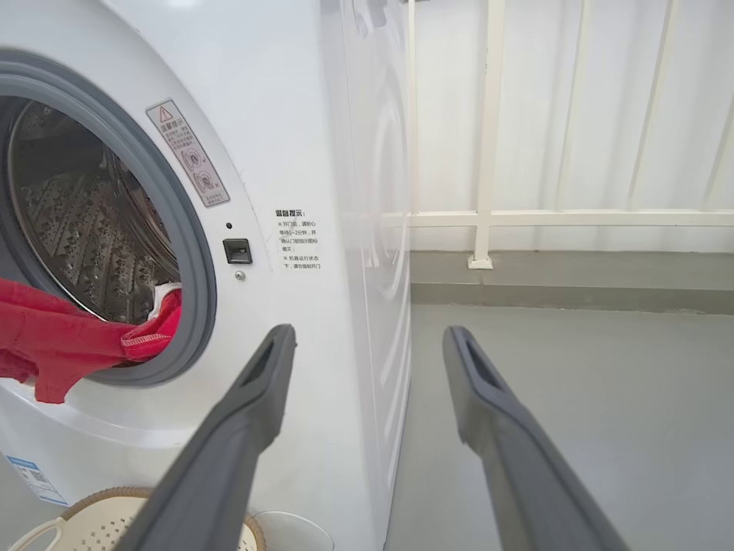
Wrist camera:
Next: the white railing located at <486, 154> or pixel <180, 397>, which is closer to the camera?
Pixel <180, 397>.
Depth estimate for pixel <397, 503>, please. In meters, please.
0.559 m.
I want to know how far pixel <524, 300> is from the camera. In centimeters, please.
103.5 cm.
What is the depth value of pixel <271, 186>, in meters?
0.253 m.
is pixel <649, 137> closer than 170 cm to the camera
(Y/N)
Y.
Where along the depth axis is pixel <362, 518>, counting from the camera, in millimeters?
402 mm.
